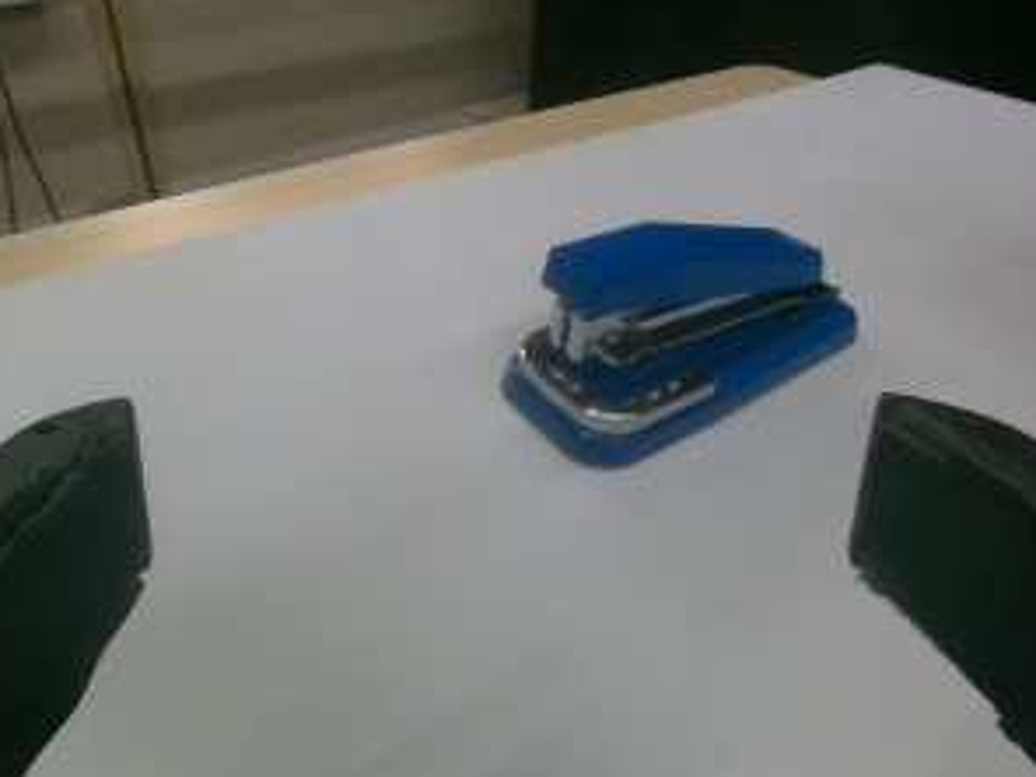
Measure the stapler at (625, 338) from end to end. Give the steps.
Physical size ≈ 11.6 cm
Edges: (512, 399), (802, 243)
Apparent size = √((802 − 512)² + (399 − 243)²) = 329 px
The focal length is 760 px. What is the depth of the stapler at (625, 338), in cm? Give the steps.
Distance = focal length × physical size ÷ apparent size = 760 × 11.6 ÷ 329 = 26.8 cm
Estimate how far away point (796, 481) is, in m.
0.23
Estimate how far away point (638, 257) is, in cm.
22.3
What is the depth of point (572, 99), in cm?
143.2
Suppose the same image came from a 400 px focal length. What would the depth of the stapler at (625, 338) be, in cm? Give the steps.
Distance = focal length × physical size ÷ apparent size = 400 × 11.6 ÷ 329 = 14.1 cm
